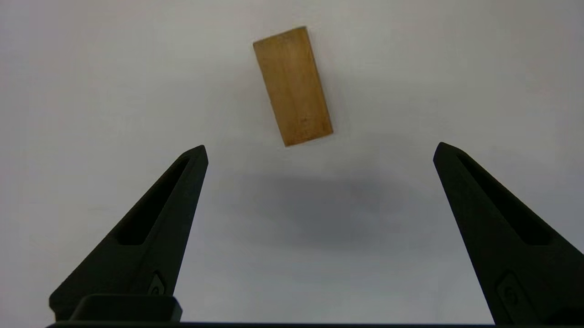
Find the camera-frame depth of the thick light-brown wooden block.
17.4cm.
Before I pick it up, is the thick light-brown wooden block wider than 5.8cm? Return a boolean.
False
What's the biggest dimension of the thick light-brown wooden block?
6.4cm.
